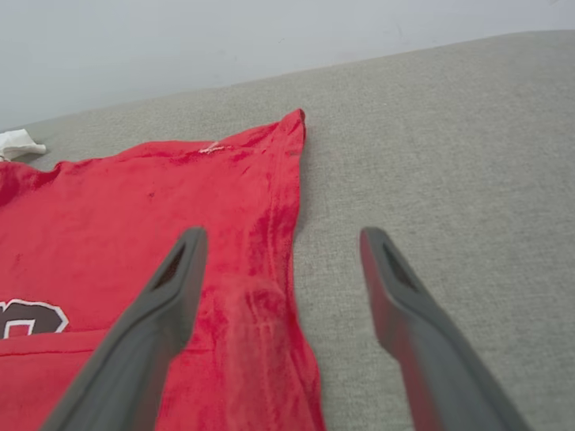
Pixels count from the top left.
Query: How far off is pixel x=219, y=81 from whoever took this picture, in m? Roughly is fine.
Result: about 0.59 metres
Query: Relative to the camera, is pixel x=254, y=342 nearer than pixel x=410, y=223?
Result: yes
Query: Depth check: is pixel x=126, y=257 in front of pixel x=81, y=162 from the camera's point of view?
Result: yes
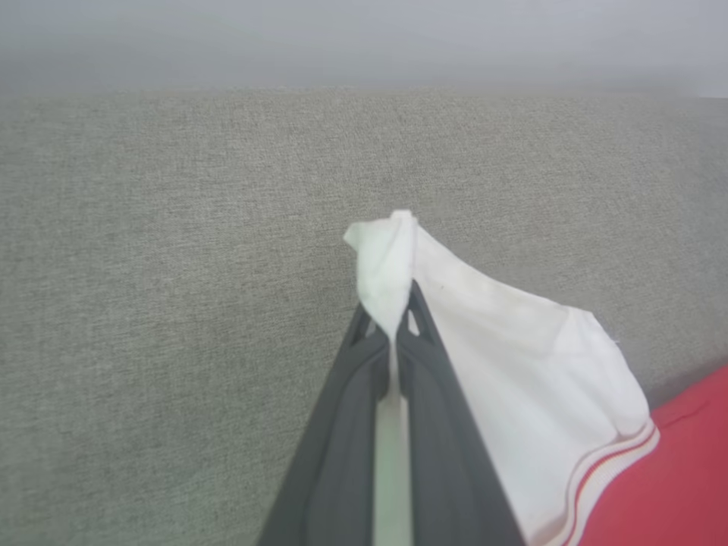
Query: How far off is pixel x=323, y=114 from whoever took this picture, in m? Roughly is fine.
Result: about 0.24 metres
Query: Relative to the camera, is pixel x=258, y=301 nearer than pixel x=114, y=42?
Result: yes
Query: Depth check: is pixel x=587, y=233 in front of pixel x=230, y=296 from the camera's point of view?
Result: no
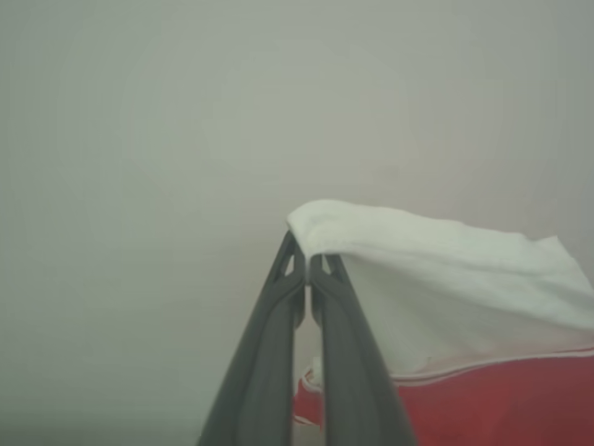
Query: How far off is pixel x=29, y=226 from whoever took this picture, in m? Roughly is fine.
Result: about 0.31 metres
